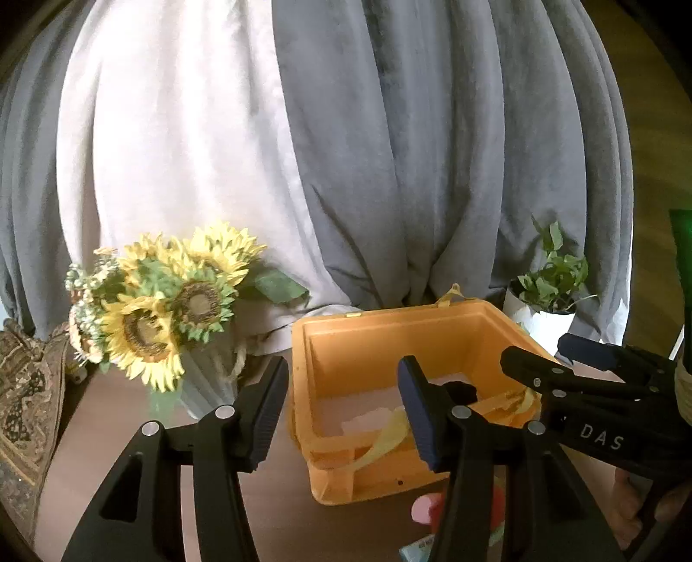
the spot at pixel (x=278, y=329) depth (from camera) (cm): 48.6
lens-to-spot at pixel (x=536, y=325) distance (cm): 32.5
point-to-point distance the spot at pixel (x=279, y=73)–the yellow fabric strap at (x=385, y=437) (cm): 50.8
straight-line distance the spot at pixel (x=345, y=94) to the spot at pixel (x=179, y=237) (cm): 32.0
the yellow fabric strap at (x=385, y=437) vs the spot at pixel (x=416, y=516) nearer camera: yellow fabric strap at (x=385, y=437)
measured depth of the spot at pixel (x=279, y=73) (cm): 31.7
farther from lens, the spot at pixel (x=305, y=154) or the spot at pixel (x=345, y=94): spot at pixel (x=305, y=154)
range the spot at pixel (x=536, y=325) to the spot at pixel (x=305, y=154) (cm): 45.2
